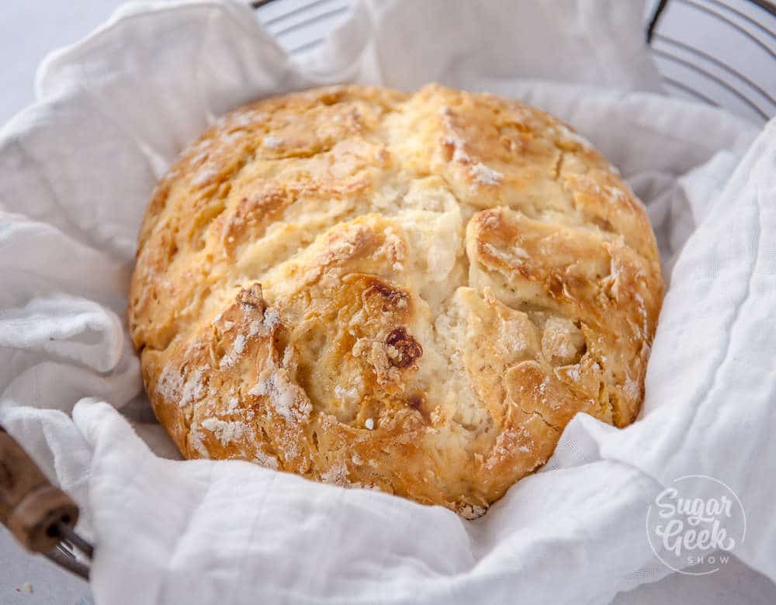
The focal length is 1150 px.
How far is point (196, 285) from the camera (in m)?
0.44
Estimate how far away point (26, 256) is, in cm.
44.1
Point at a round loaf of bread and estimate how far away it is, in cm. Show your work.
Location: (392, 291)
Edge pixels: (132, 291), (659, 291)
Size in pixels = 659 - 132 = 527 px
Actual size ≈ 19.5 cm
Depth = focal length × actual size / size in pixels = 1150 × 19.5 / 527 = 42.6 cm
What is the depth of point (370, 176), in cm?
44.4
